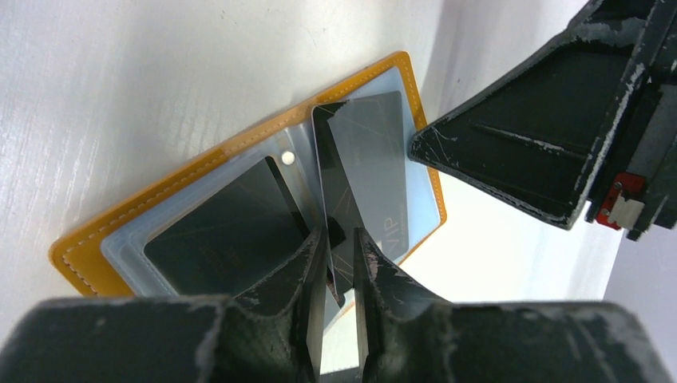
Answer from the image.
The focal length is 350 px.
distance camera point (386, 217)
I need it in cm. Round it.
Roughly 17 cm.
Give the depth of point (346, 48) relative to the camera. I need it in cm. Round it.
Roughly 15 cm.
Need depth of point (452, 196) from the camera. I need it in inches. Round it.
Roughly 9 in.
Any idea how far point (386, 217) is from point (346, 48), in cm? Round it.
Roughly 8 cm.
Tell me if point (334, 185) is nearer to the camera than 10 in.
Yes.
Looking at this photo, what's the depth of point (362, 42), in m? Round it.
Roughly 0.15 m.
